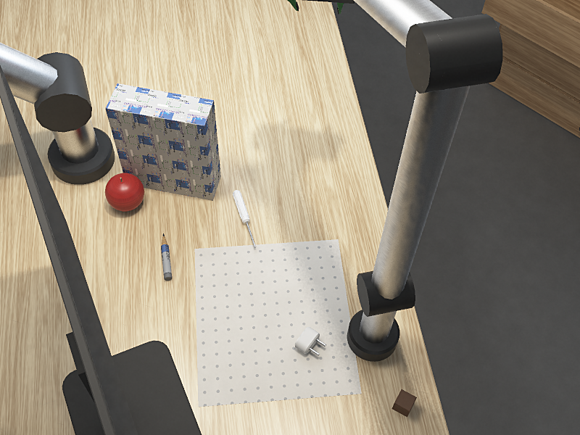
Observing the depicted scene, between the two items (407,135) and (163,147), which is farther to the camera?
(163,147)

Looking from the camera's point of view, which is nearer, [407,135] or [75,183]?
[407,135]

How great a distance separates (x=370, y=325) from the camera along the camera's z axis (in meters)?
1.084

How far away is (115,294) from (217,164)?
28.8 centimetres

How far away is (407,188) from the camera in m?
0.793

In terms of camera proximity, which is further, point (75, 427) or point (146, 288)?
point (146, 288)

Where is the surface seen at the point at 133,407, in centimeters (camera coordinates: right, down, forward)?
(-23.5, 28.6, 108.8)

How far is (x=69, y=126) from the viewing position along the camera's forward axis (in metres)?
1.207

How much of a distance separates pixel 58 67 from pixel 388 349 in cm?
69.6

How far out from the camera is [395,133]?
2455 mm

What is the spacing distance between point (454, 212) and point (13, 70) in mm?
1518

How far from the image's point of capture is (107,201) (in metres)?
1.269

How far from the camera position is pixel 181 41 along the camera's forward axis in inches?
60.62

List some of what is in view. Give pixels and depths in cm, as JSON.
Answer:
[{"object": "block", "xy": [404, 403], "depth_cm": 108.5}, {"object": "screwdriver", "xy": [242, 211], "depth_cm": 128.4}]

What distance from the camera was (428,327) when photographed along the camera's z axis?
205.9 centimetres

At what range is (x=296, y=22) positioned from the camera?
1.581 metres

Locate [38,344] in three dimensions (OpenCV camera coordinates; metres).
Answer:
(-0.400, 0.201, 1.152)

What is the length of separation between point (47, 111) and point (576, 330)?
1.584 metres
